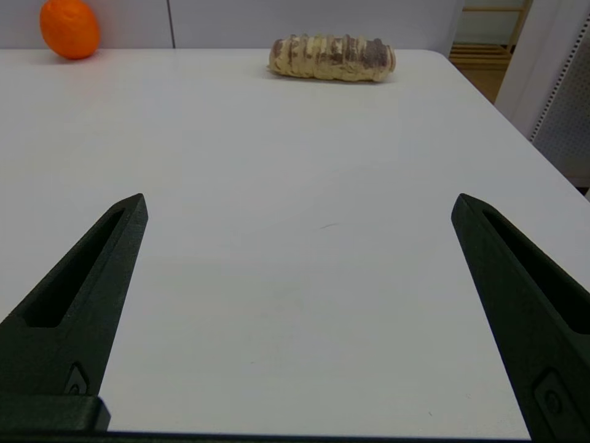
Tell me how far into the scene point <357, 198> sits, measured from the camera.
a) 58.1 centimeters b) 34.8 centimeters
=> b
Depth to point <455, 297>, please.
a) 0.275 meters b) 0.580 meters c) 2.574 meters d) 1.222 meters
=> a
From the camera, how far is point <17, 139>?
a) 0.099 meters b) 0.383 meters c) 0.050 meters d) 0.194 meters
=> b
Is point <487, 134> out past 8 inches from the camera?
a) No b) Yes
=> b
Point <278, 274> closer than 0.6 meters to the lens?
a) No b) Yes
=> b
